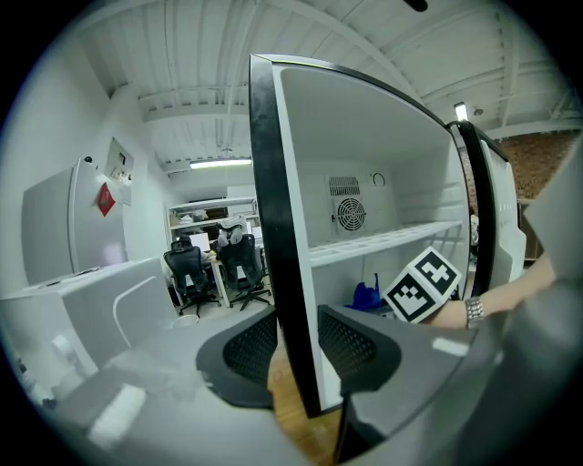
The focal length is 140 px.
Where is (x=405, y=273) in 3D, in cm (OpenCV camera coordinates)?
(14.7, 5.0, 15.3)

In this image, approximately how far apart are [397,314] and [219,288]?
260.7cm

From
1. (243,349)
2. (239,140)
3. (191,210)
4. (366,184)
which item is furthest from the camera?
(191,210)

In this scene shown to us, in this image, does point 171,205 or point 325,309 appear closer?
point 325,309

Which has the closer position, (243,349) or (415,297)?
(243,349)

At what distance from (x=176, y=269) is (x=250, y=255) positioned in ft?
3.620

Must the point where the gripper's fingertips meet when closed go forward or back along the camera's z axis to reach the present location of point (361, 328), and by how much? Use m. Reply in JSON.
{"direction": "back", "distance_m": 0.050}

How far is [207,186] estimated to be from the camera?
3.159 m

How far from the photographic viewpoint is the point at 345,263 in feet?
1.113

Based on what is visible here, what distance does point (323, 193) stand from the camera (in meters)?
0.315

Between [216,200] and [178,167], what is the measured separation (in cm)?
131.0

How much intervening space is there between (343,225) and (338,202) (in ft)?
0.184

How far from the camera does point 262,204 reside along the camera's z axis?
0.084m

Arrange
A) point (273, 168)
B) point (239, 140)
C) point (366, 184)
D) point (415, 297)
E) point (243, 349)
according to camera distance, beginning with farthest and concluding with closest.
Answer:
point (239, 140), point (366, 184), point (415, 297), point (273, 168), point (243, 349)

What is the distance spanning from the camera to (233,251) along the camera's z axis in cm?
153.9

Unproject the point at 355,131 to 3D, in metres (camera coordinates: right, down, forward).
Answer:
(0.105, -0.186, 0.198)

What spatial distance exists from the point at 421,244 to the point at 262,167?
0.421 m

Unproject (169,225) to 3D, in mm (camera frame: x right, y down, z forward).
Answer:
(-2639, -236, 2284)

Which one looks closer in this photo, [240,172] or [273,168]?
[273,168]

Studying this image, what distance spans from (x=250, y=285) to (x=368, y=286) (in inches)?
65.00

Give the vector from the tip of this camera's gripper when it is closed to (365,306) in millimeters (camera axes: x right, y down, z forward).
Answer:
(140, 96, 147)

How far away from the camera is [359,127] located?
0.611 ft

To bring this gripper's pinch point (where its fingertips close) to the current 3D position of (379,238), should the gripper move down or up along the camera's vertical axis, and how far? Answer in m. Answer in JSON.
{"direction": "up", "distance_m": 0.050}

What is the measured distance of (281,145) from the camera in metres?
0.085

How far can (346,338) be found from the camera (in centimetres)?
6.6

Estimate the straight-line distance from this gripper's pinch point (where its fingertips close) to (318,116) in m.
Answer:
0.230

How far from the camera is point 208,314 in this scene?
5.572 feet
